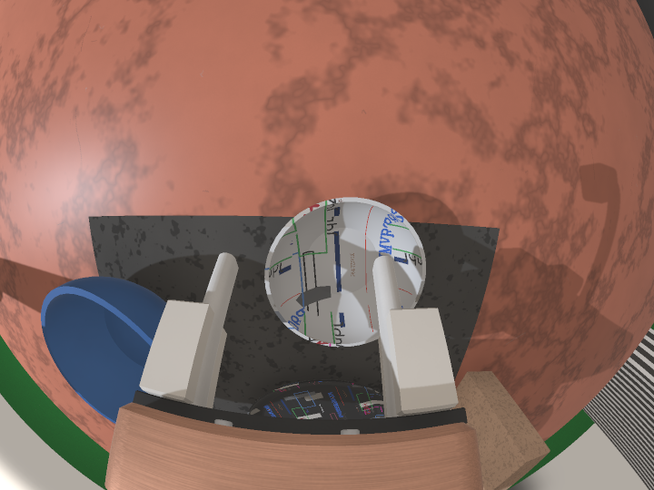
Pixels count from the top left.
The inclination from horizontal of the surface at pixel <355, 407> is 0 deg.
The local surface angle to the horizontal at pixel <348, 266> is 0 deg.
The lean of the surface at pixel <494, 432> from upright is 0 deg.
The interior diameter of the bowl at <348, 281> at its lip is 8.0 cm.
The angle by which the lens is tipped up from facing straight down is 17 deg.
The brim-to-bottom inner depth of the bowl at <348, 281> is 2.7 cm.
